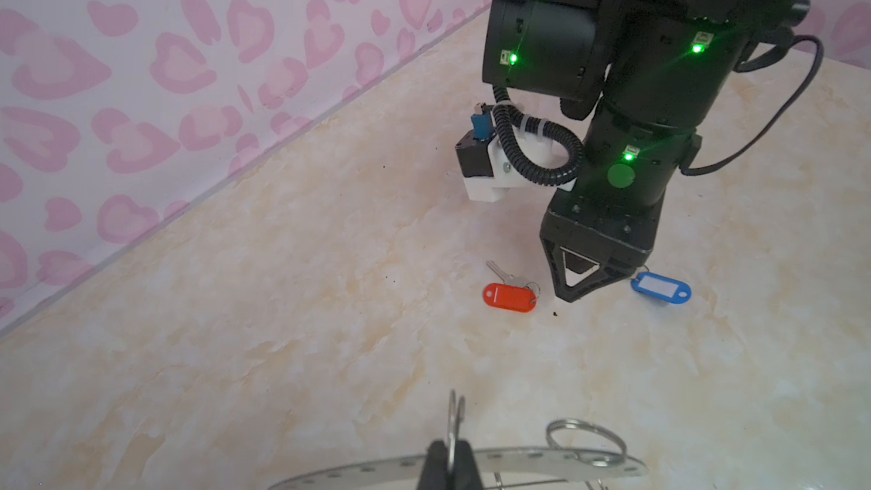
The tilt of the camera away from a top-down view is 37°.
